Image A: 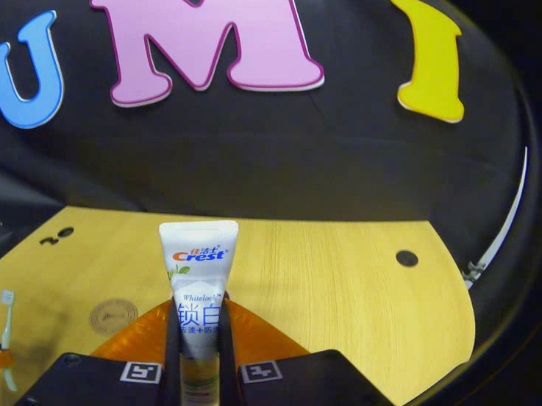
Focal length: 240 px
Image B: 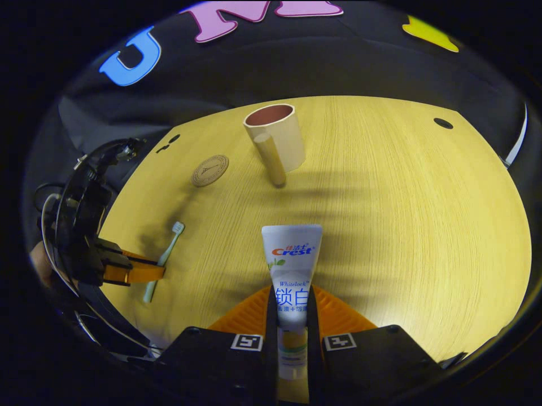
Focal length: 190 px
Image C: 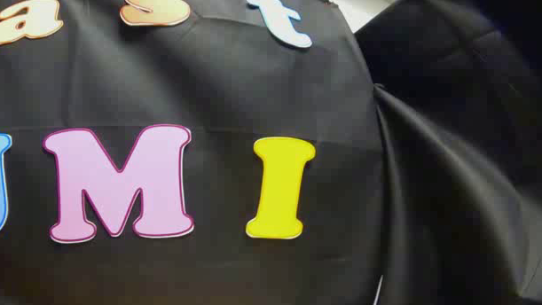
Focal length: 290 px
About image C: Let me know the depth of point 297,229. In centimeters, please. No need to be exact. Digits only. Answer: 80
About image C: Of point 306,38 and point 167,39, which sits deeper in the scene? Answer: point 306,38
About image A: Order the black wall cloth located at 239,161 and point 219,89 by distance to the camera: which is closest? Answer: point 219,89
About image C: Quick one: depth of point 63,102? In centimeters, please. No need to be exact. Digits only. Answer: 57
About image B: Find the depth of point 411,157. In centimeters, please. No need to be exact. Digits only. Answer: 23
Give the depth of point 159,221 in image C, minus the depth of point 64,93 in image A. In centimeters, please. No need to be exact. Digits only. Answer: 35
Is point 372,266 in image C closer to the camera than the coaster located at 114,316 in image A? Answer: nope
